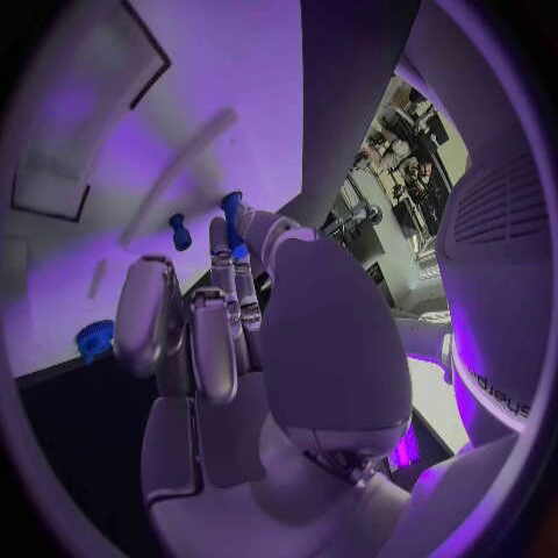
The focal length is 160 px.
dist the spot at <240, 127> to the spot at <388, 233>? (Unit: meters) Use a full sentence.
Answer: The distance of the spot at <240, 127> from the spot at <388, 233> is about 3.087 meters.
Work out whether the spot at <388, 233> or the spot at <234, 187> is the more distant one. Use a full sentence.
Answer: Checking the spot at <388, 233> against the spot at <234, 187>, the farther from the camera turns out to be the spot at <388, 233>.
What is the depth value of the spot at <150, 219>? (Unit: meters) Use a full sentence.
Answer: Looking through the camera, the spot at <150, 219> is about 0.084 meters away.
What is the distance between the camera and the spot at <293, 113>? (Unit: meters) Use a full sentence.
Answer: Seen from the camera, the spot at <293, 113> lies at a depth of 0.093 meters.
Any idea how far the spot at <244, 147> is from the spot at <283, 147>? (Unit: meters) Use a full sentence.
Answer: A string stretched from the spot at <244, 147> to the spot at <283, 147> would measure 0.041 meters.
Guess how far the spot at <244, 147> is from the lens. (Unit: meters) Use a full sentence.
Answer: Seen from the camera, the spot at <244, 147> lies at a depth of 0.096 meters.
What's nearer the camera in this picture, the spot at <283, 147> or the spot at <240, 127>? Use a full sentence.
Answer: In this photo, of the spot at <283, 147> and the spot at <240, 127>, the one closer to the camera is the spot at <240, 127>.
